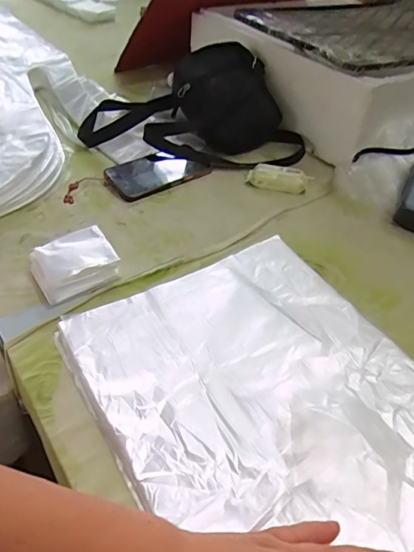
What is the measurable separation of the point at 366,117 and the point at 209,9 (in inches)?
16.37

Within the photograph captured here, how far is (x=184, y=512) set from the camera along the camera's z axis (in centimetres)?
36.0

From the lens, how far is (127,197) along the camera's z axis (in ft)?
2.229

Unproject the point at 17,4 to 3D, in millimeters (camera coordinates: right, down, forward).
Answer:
(-581, -832, 1383)

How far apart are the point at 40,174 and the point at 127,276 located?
0.240 meters

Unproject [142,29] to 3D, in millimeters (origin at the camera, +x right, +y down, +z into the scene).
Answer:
(-132, -508, 931)

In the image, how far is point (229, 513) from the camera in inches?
14.25

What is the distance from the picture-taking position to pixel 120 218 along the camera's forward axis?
2.100 feet

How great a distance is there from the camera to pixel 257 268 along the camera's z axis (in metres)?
0.570

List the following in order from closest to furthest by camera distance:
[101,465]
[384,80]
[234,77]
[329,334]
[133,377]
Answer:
[101,465] < [133,377] < [329,334] < [384,80] < [234,77]

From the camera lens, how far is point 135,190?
689mm

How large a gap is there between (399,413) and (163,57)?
0.932m

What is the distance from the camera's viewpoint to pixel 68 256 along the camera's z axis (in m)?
0.533

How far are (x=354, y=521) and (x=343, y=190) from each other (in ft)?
1.530

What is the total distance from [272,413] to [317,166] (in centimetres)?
52.7

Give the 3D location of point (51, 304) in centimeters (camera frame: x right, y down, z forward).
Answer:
(-17.6, 3.2, 51.4)

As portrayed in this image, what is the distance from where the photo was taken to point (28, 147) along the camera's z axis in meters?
0.673

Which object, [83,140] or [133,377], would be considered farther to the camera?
[83,140]

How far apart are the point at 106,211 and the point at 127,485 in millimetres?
383

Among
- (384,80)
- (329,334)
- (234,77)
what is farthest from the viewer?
(234,77)

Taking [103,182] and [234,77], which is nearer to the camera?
[103,182]

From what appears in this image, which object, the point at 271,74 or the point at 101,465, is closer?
the point at 101,465

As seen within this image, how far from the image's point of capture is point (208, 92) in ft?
2.555
